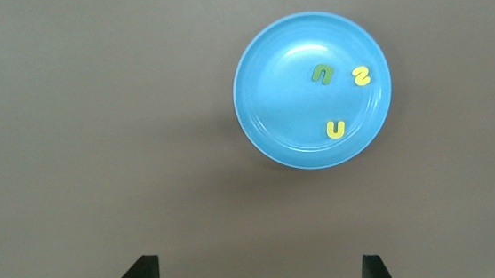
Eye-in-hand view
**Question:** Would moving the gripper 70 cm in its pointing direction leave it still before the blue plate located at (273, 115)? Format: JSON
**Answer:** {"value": false}

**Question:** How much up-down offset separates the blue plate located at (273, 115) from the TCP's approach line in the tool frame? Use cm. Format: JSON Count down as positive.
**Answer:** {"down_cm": -5.9}

